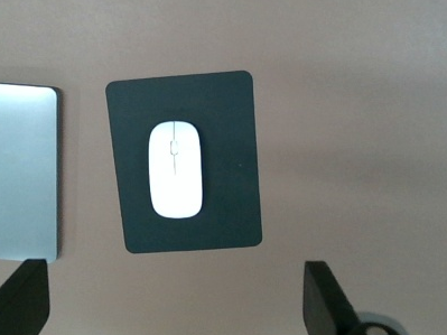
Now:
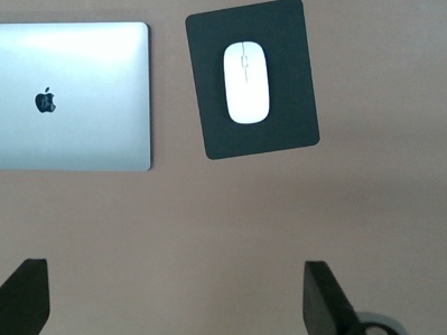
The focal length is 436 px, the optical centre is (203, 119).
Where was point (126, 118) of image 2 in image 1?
[28, 200]
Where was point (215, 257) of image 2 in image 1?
out of view
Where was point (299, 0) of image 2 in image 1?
[248, 73]
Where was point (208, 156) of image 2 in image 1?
[129, 249]
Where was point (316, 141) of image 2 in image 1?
[258, 242]
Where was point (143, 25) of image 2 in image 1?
[52, 91]
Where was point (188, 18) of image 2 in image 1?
[110, 85]
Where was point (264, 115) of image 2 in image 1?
[196, 211]
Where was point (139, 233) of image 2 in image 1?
[43, 330]
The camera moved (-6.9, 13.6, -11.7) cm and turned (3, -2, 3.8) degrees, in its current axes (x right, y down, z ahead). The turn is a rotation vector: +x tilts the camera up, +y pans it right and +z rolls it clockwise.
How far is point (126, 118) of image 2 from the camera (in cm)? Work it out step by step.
In image 1: (28, 200)
Lens distortion: small
With the camera's turn undone = (28, 200) rotated by (-3, 2, -3.8) degrees = (50, 234)
Shift in y = 234 - 118 = 116 px
Pixels from centre = 234 - 119 = 115 px
Depth = (focal length × move down - pixels from centre × move ahead) / shift = (436 × 13.6 - 115 × (-11.7)) / 116 = (5929.6 - (-1345.5)) / 116 = 7275.1 / 116 = 62.7 cm
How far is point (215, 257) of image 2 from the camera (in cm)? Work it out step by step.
In image 1: out of view, so can't triangulate
Depth by eye ≈ 65.4 cm
